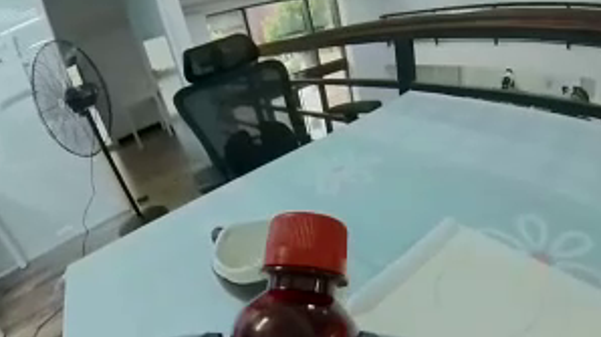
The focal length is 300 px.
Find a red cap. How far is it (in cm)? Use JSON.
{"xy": [303, 241], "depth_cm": 9.6}
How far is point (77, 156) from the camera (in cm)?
224.2
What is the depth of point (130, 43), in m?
3.990
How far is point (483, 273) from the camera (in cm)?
22.0
